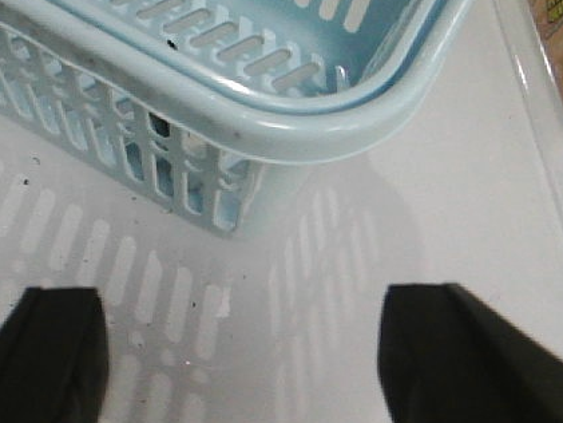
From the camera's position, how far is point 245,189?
0.30 meters

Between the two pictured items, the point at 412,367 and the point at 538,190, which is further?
the point at 538,190

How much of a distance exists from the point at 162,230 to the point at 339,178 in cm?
11.7

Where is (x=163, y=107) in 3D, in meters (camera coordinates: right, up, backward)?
(-0.041, 0.036, -0.223)

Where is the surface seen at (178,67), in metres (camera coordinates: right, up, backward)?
(-0.034, 0.048, -0.215)

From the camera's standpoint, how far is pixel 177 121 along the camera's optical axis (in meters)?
0.23

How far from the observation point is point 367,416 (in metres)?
0.37

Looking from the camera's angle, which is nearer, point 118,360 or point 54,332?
point 54,332

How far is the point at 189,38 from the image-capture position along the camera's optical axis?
1.448 feet

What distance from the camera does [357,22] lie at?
17.70 inches

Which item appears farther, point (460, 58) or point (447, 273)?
point (460, 58)

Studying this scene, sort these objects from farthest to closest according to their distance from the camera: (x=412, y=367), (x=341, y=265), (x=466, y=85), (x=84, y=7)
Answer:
(x=466, y=85)
(x=341, y=265)
(x=84, y=7)
(x=412, y=367)

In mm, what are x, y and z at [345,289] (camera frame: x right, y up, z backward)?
(37, -45, -396)

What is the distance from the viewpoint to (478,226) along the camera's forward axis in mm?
426

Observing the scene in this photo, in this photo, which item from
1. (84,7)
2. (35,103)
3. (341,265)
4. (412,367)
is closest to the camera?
(412,367)

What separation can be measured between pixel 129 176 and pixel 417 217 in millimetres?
181

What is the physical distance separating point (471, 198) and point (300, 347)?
0.15 meters

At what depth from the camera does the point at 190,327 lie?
37.2 centimetres

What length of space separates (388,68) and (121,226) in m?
0.21

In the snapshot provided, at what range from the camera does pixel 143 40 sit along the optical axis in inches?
8.57

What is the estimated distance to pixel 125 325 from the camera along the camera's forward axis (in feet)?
1.20

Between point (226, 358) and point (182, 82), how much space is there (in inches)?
7.79

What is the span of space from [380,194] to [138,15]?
205 mm
